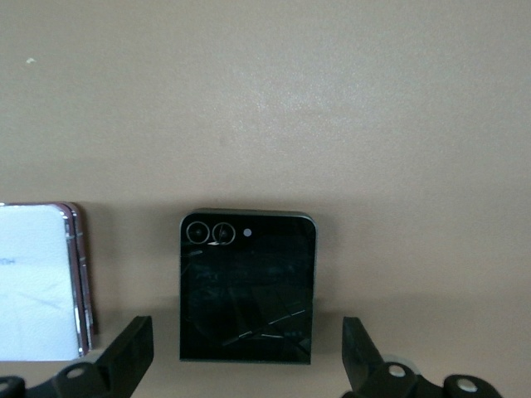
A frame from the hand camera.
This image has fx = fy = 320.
<question>What's the spacing between the jaw tips and the phone @ (247, 260) in meters?</question>
<answer>0.033 metres</answer>
